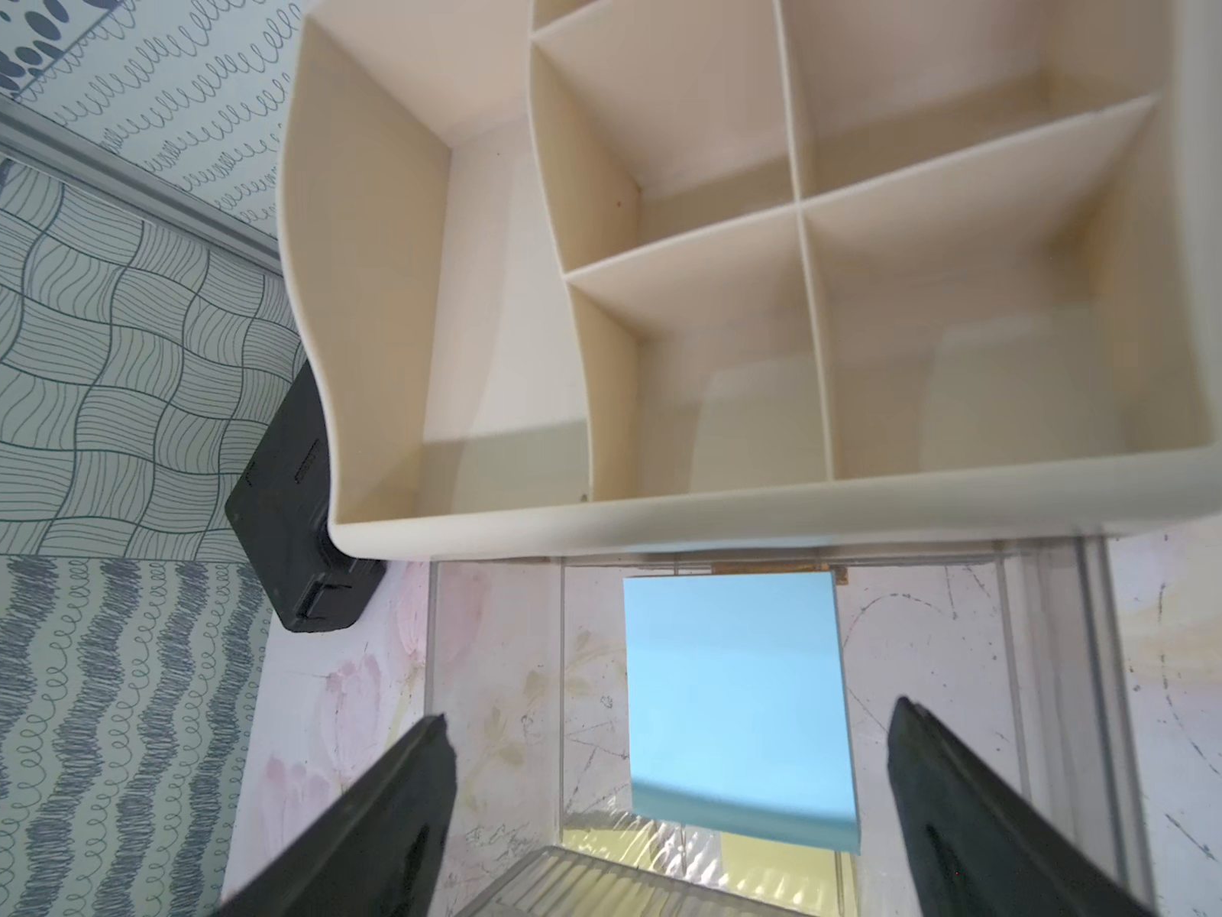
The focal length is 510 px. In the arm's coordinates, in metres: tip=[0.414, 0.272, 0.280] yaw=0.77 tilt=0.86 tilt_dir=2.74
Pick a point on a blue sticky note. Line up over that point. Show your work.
Blue sticky note: pixel (737, 698)
Spot straight below the gripper: (770, 695)
Offset right in the image ≈ -0.011 m
Offset up in the image ≈ -0.002 m
Image right, in the arm's axes = (cos(yaw), sin(yaw)) = (cos(0.77), sin(0.77)) = (0.718, 0.696)
Image up, in the arm's axes = (-sin(yaw), cos(yaw)) = (-0.696, 0.718)
Move = offset right · image right + offset up · image up = -0.011 · (0.718, 0.696) + (-0.002) · (-0.696, 0.718) = (-0.007, -0.009) m
Target = tip + move = (0.414, 0.272) + (-0.007, -0.009) = (0.407, 0.263) m
Length of the move = √((-0.007)² + (-0.009)²) = 0.011 m
Lined up to begin with (within 0.02 m)? 0.011 < 0.02, so yes
